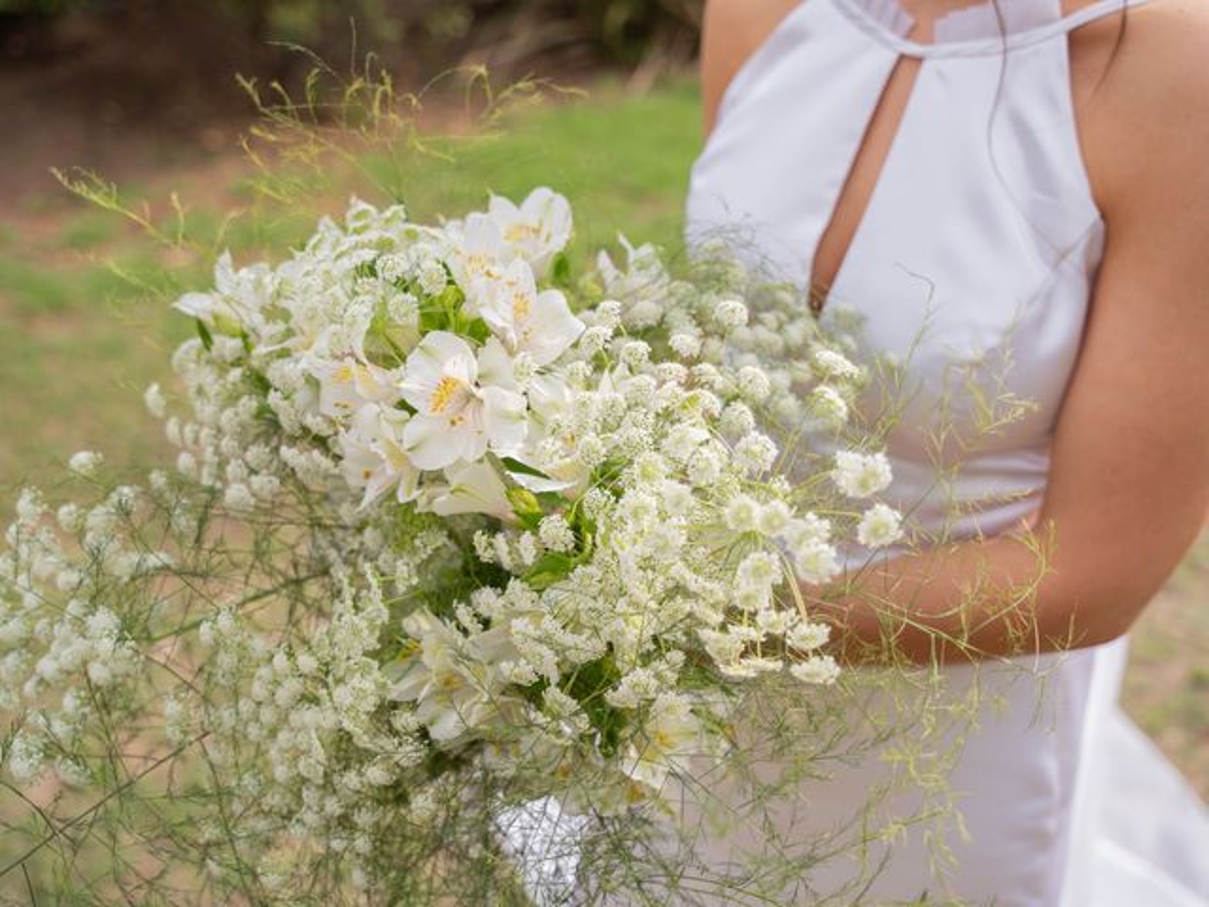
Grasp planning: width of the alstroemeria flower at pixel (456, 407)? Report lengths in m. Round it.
0.06
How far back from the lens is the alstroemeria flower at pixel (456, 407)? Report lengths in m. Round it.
1.11
